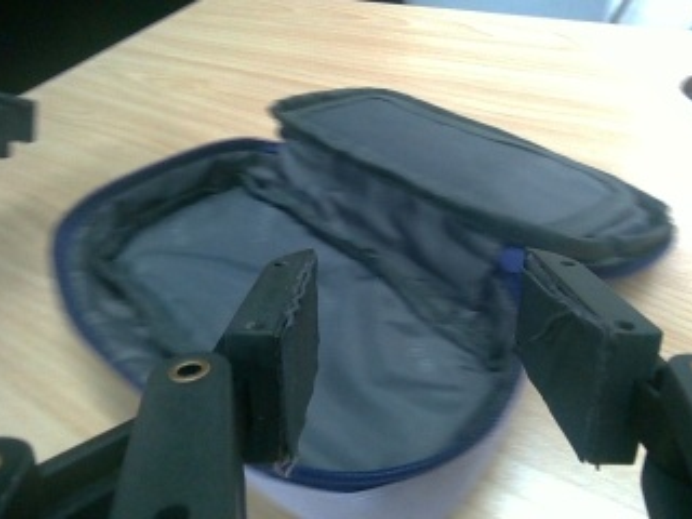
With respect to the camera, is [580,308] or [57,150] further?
[57,150]

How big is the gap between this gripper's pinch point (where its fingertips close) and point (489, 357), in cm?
8.8

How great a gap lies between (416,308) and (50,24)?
53.3cm

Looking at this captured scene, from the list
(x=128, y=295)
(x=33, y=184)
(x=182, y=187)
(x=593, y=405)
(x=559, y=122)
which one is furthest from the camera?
(x=33, y=184)

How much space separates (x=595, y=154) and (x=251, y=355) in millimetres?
263

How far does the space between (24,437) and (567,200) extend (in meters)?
0.26

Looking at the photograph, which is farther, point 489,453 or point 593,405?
point 489,453

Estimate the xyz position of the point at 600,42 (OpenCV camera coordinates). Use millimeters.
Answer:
(199, -170, 352)

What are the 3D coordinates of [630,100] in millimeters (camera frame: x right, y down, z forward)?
(187, -105, 295)

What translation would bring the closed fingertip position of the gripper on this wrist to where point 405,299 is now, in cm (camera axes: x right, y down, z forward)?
(1.0, 1.2, 9.9)

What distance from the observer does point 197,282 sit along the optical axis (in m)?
0.24

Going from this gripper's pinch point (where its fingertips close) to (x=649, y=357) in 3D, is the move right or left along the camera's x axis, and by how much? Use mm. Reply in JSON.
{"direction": "right", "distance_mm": 28}

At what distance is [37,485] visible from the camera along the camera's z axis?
5.8 cm

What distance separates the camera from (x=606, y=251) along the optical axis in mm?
179

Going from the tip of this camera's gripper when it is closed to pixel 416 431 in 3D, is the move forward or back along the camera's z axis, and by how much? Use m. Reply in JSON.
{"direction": "forward", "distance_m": 0.054}

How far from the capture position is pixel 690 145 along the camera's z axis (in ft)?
0.84

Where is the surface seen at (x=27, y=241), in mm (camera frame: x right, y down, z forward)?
(-197, -11, 304)

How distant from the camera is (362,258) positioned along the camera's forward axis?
0.756 ft

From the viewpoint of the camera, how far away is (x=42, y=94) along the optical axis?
18.14 inches

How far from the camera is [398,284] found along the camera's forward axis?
0.706 ft

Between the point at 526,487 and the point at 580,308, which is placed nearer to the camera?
the point at 580,308

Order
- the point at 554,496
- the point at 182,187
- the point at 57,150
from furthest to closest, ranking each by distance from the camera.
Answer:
the point at 57,150 → the point at 182,187 → the point at 554,496

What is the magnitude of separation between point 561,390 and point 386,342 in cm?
11.9

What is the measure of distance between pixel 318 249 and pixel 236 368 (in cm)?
17.3

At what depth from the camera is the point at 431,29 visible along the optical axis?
16.41 inches

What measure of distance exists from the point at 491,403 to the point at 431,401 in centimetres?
2.2

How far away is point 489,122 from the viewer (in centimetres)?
30.6
